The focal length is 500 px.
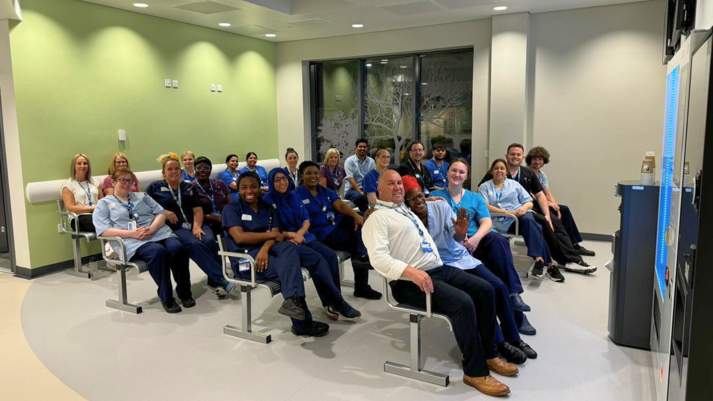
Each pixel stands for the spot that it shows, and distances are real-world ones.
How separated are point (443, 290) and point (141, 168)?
4.95 metres

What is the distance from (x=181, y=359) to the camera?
11.1 feet

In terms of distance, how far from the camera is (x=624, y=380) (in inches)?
118

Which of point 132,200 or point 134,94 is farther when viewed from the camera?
point 134,94

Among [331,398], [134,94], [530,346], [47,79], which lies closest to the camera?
[331,398]

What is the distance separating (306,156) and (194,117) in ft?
7.44

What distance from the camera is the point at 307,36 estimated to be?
8.19 meters

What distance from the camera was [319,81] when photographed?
8.90 m

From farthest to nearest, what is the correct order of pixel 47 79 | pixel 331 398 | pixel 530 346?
pixel 47 79
pixel 530 346
pixel 331 398

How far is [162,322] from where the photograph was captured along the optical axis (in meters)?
4.05

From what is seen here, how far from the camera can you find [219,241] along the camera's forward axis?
12.8 feet

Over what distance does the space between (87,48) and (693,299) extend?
630 cm

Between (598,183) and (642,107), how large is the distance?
1.09m

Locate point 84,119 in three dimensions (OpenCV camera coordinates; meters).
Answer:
(-3.15, -0.94, 5.78)

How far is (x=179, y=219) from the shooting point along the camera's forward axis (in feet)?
16.1

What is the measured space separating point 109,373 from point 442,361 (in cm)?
215

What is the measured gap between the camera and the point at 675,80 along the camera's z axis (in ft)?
7.60

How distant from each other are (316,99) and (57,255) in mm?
4899

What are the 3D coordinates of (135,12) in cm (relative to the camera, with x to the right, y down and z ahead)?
(-281, -239, 633)

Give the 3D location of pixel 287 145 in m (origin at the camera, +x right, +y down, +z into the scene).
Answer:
(-1.24, -0.99, 8.96)

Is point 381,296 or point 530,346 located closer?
point 530,346

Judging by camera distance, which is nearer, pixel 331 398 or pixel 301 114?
pixel 331 398

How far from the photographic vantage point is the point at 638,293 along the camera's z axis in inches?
131
